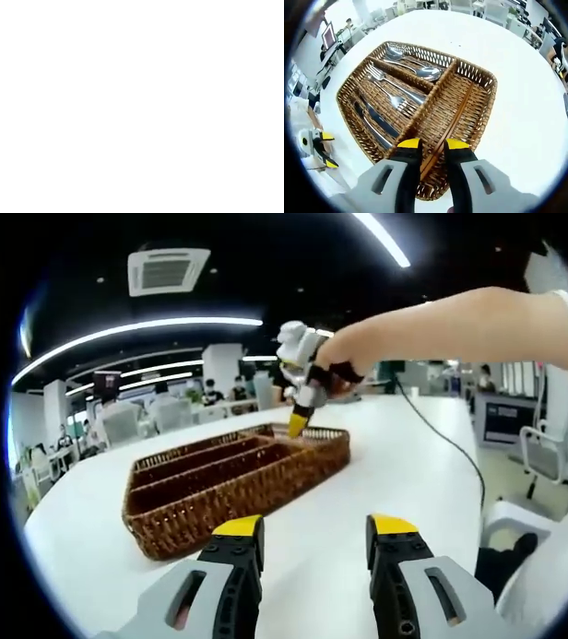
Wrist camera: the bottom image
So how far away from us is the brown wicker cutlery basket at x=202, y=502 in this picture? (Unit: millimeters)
163 millimeters.
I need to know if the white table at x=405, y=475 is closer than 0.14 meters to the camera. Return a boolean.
False
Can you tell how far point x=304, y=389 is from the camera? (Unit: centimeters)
30.2 centimeters.
